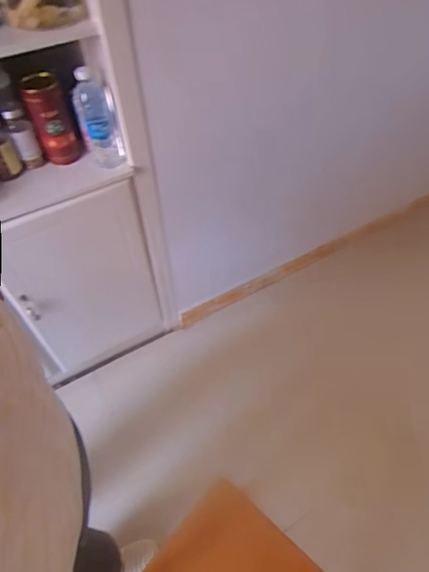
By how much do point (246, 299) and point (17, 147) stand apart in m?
1.021

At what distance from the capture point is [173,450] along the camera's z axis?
1.342 meters

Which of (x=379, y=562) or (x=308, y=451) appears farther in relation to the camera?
(x=308, y=451)

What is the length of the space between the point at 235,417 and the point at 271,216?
2.421 feet

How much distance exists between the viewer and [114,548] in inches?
42.09

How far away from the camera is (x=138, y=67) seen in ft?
2.941

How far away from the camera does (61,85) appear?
0.849m

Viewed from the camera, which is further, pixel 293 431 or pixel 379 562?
pixel 293 431

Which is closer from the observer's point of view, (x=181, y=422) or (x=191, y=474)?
(x=191, y=474)

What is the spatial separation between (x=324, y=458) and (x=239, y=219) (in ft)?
2.806

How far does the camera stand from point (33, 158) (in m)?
0.917

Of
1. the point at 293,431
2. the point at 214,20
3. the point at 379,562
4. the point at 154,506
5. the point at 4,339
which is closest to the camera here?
the point at 4,339

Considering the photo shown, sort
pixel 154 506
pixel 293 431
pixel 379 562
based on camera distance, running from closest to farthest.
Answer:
pixel 379 562, pixel 154 506, pixel 293 431

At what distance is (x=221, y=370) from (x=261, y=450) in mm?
328

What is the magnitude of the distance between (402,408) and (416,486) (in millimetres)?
235

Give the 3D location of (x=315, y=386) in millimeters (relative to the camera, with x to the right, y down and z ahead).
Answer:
(362, 362, 1399)

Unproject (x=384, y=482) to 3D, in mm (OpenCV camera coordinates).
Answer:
(517, 597, 1179)

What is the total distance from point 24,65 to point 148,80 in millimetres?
287

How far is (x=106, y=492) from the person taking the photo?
1217 millimetres

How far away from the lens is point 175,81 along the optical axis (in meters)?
0.945

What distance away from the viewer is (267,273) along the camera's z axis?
1.584 meters

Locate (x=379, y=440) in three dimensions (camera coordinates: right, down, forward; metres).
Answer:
(0.535, 0.499, 1.257)

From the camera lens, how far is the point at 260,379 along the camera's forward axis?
1.467 meters
